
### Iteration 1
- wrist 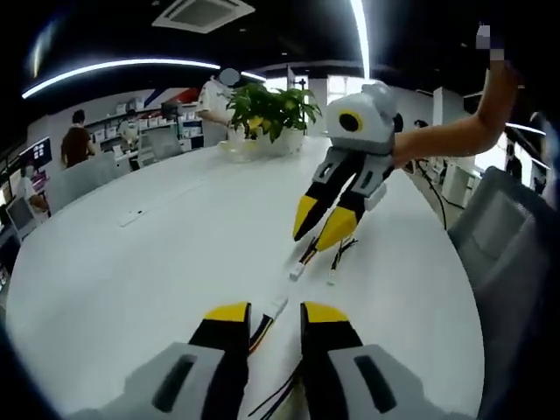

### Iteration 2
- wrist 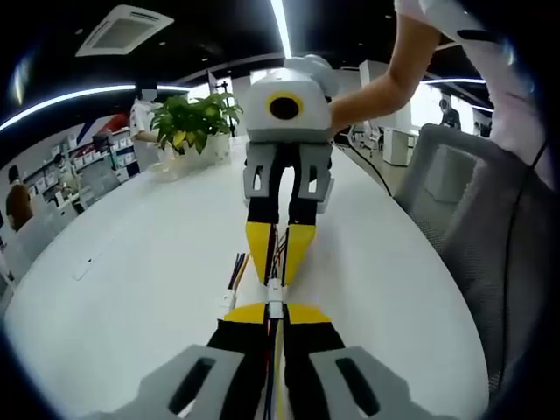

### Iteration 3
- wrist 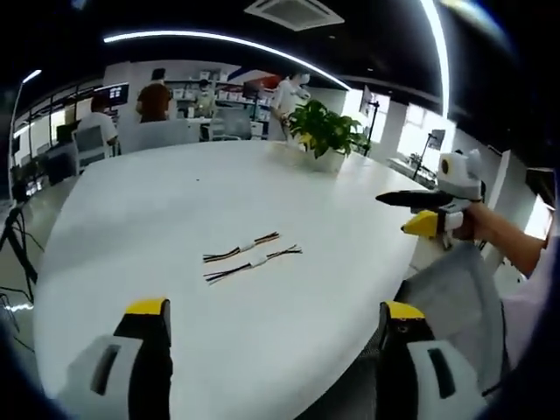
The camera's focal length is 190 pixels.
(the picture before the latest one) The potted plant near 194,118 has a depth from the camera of 0.550 m.
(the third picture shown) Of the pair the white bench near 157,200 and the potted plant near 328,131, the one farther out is the potted plant.
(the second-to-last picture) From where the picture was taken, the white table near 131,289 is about 0.170 m away.
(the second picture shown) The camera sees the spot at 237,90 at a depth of 4.834 m.
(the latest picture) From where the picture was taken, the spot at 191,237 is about 0.322 m away.
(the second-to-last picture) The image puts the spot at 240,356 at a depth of 0.051 m.
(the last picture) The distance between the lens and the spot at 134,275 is 0.216 m.
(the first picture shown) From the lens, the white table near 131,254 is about 0.200 m away.
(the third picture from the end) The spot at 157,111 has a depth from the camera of 4.178 m.
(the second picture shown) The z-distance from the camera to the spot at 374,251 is 0.200 m.
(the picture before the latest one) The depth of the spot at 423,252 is 0.181 m.
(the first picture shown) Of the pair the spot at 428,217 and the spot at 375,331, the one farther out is the spot at 428,217.
